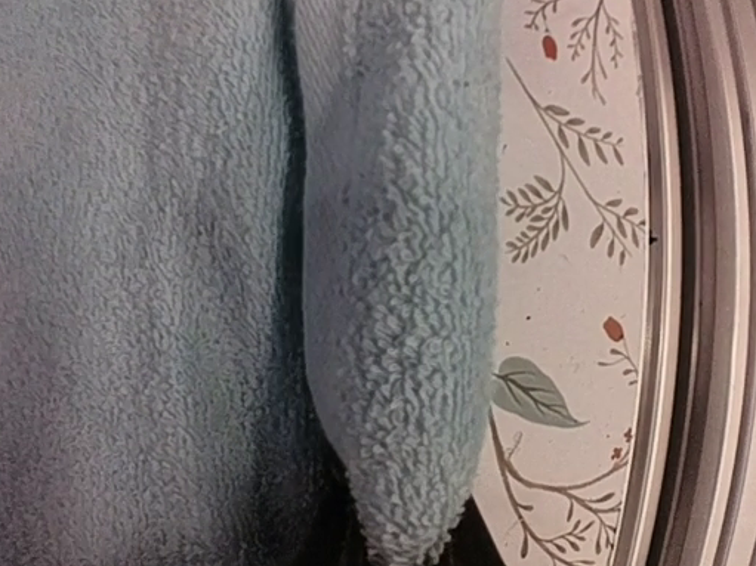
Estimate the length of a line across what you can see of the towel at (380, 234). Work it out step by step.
Real span: about 3.1 cm
Edges: (305, 238), (495, 229)
Span in the image = sqrt((495 - 305)^2 + (238 - 229)^2) = 190 px
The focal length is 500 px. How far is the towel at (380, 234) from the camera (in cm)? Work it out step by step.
Depth = focal length * real span / span in the image = 500 * 3.1 / 190 = 8.2 cm
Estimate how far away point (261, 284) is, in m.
0.09
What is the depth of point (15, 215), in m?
0.08
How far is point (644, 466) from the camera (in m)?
0.16
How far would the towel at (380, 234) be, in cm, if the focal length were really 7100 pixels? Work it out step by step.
Depth = focal length * real span / span in the image = 7100 * 3.1 / 190 = 115.8 cm
